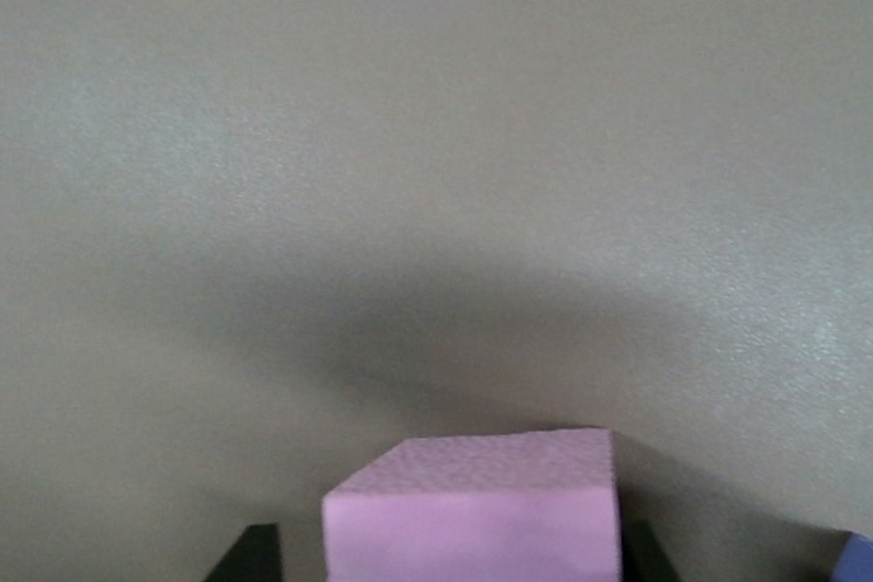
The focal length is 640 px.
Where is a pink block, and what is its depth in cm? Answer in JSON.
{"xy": [473, 544], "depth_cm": 11.7}
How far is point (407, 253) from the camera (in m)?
0.191
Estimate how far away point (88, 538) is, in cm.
21.0
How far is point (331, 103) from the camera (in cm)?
19.8
